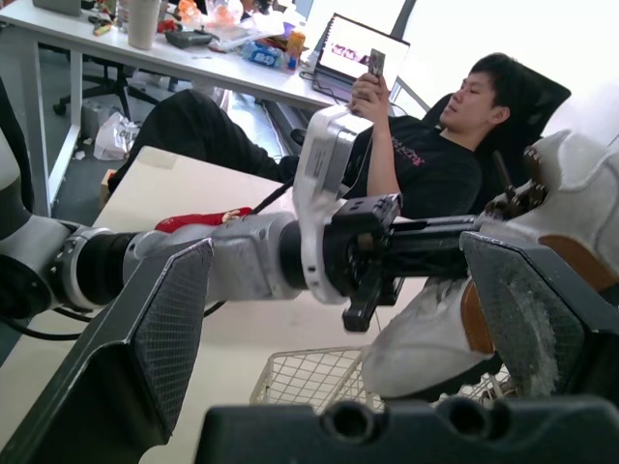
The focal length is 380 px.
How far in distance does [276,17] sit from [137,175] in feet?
3.514

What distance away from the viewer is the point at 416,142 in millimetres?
1067

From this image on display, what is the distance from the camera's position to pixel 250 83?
1.127 metres

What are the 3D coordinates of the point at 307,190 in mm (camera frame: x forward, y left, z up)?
(209, 2, 23)

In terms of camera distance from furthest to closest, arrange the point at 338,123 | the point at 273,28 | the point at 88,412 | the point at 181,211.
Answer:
the point at 273,28, the point at 181,211, the point at 338,123, the point at 88,412

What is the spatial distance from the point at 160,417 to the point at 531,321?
73 millimetres

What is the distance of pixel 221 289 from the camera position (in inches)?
9.84

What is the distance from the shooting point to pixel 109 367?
0.060 metres

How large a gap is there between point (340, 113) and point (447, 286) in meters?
0.108

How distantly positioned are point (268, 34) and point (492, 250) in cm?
140.2

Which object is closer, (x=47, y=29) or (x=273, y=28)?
(x=47, y=29)

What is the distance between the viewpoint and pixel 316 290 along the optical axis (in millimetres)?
223

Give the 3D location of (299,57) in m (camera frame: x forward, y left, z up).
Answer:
(1.360, 0.044, 0.636)

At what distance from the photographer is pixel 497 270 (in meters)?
0.087

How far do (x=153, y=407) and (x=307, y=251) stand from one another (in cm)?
15.3

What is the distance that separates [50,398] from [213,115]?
1011 millimetres

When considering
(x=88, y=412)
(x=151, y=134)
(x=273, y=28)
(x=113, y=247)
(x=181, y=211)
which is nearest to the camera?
(x=88, y=412)

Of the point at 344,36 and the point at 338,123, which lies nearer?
the point at 338,123

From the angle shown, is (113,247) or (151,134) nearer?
(113,247)

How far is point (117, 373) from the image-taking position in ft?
0.200

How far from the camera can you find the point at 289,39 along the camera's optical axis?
131.6cm

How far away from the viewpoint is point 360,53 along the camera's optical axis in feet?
4.569

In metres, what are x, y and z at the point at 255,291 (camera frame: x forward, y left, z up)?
(0.240, 0.035, -0.038)
